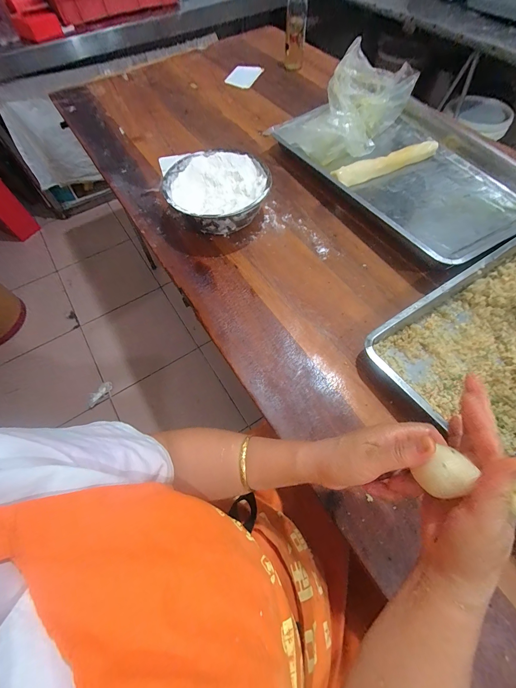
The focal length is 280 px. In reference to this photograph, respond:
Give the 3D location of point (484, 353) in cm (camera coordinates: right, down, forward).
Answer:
(37.6, 1.6, 47.0)

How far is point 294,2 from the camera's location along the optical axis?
32.59 inches

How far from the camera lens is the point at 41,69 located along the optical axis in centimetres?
113.1

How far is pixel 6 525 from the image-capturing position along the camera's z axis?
0.483 ft

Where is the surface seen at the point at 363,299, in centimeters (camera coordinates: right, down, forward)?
(20.2, -8.6, 54.4)

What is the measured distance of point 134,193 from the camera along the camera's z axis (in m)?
0.717

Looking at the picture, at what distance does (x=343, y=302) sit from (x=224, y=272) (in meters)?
0.248

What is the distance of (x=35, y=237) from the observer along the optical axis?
1.574m

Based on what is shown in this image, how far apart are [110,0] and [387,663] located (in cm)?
194.7

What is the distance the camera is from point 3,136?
1.320 meters

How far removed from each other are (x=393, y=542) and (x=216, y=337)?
39.4 centimetres

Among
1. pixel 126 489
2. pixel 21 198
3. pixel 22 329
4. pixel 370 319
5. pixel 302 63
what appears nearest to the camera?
pixel 126 489

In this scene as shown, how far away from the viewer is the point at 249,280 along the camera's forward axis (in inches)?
22.65

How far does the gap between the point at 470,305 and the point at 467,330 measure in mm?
57

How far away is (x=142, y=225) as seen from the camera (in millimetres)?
652

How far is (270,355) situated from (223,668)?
0.377 meters

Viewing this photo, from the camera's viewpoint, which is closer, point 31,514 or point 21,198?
point 31,514

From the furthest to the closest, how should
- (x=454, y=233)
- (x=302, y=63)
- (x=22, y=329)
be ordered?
(x=22, y=329) > (x=302, y=63) > (x=454, y=233)

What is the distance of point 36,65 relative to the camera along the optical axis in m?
1.110

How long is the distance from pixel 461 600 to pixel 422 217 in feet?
2.227

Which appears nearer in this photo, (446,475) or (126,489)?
(126,489)

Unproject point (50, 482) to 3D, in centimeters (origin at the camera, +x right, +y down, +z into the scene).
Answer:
(-12.7, 8.5, 17.4)
